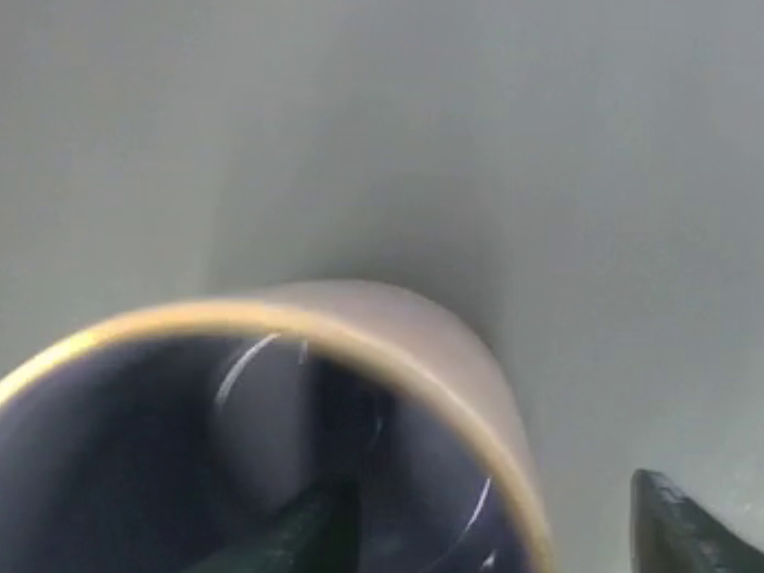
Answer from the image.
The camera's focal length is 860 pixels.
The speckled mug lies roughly 7 cm from the fingertips.
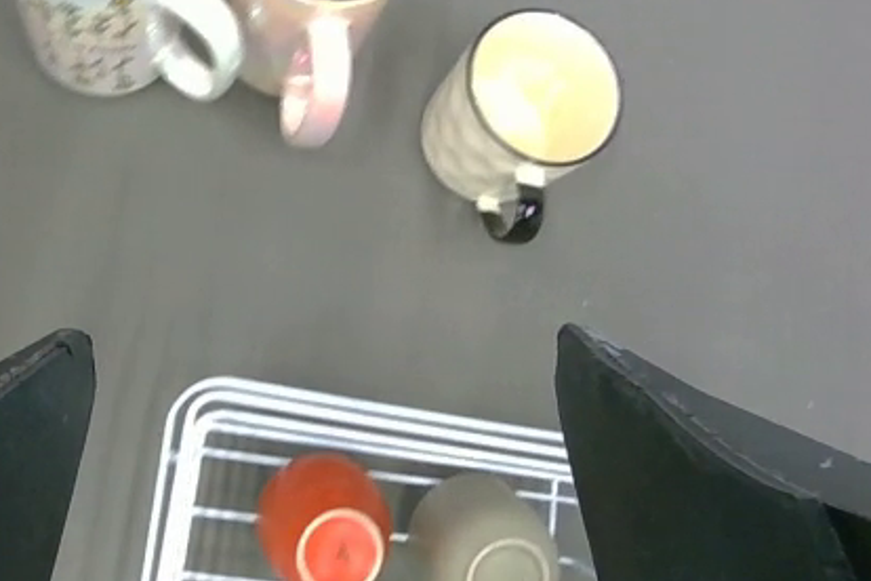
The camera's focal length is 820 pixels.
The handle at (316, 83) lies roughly 26 cm from the fingertips.
